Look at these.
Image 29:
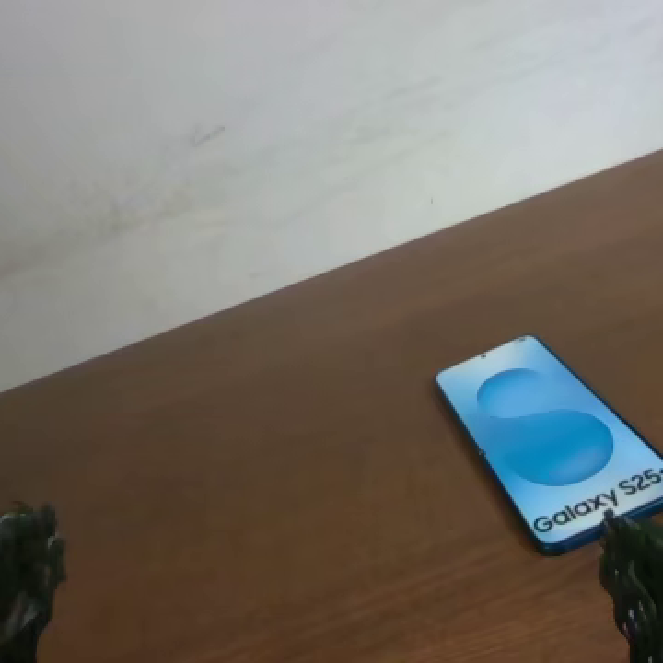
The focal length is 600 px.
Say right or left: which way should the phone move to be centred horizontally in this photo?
Left.
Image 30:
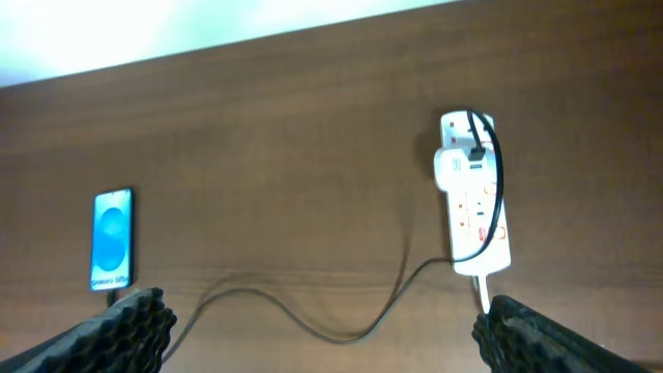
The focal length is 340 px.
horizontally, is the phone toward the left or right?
Left.
